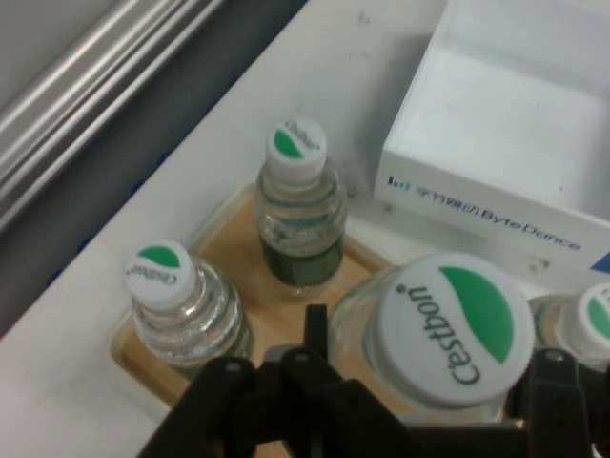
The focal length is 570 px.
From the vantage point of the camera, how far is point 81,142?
62.2 centimetres

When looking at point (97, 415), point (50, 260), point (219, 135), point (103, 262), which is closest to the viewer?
point (97, 415)

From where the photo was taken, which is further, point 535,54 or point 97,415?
point 535,54

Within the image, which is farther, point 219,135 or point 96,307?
point 219,135

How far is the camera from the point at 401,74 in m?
0.552

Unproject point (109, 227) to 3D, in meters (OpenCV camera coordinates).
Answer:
(-0.167, -0.001, 0.492)

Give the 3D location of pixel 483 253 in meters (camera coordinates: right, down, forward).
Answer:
(0.145, 0.020, 0.471)

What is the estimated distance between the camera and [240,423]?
4.85 inches

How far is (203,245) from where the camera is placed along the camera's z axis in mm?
479

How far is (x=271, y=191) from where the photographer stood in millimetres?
325

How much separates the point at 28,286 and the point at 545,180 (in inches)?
22.66

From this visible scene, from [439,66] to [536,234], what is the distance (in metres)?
0.201

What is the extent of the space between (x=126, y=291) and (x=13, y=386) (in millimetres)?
105

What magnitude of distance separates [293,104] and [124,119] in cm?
25.2

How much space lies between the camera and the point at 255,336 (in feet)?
1.452

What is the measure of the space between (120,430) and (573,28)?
49.7 cm

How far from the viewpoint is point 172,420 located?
111 millimetres

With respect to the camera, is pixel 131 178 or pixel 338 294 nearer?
pixel 338 294

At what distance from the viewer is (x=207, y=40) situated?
75.1cm

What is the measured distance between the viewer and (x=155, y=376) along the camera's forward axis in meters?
0.434

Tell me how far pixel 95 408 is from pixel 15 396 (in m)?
0.062

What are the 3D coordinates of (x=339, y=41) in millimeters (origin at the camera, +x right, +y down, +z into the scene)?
(34, -184, 571)

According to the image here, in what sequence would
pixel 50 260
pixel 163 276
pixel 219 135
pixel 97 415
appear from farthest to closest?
pixel 50 260, pixel 219 135, pixel 97 415, pixel 163 276
